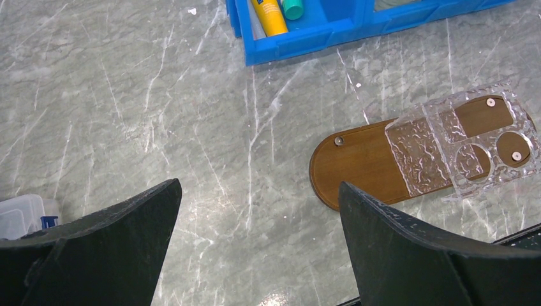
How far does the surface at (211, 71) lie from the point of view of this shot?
That's 37.6 centimeters.

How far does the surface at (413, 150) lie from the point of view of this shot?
That's 34.0 centimeters.

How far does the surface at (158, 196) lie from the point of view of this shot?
That's 12.0 centimeters.

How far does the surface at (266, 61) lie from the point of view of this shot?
That's 35.6 centimeters.

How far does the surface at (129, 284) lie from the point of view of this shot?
That's 9.7 centimeters.

